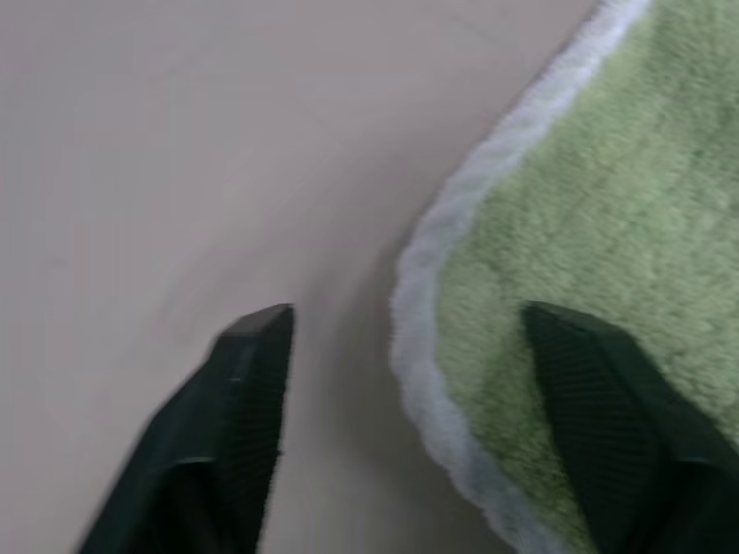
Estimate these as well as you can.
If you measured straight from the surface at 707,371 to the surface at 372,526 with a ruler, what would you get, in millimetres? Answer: About 72 mm.
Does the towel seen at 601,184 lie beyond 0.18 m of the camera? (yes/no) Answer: no
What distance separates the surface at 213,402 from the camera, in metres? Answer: Roughly 0.066 m.
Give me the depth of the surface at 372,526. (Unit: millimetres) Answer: It's roughly 94 mm from the lens.
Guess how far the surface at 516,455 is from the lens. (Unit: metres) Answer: Approximately 0.088 m.
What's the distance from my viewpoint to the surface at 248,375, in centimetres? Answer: 7.1 cm from the camera.
